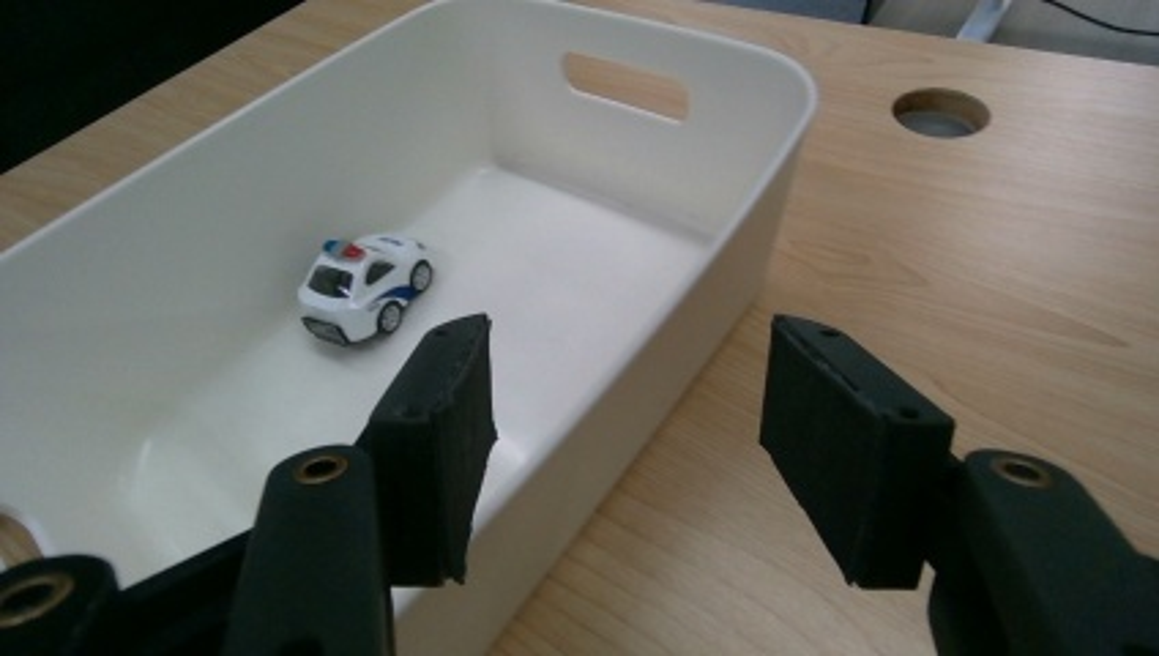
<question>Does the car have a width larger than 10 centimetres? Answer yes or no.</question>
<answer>no</answer>
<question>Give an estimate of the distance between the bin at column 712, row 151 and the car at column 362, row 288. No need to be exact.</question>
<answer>16 centimetres</answer>
